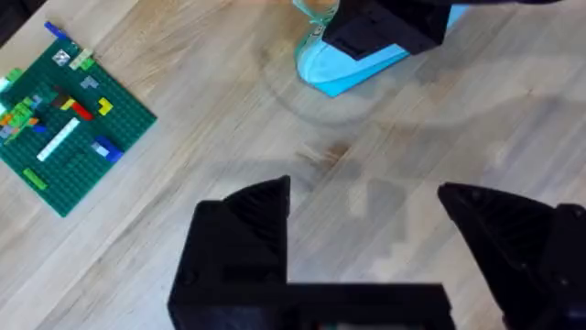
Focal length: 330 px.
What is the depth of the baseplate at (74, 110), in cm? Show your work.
True size ≈ 15.8 cm
Endpoints: (16, 172), (108, 75)
Apparent size = √((108 − 16)² + (172 − 75)²) = 134 px
Depth = focal length × true size / apparent size = 330 × 15.8 / 134 = 38.9 cm
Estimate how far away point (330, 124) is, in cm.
40.3
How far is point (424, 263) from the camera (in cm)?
38.6
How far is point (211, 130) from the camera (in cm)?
40.3
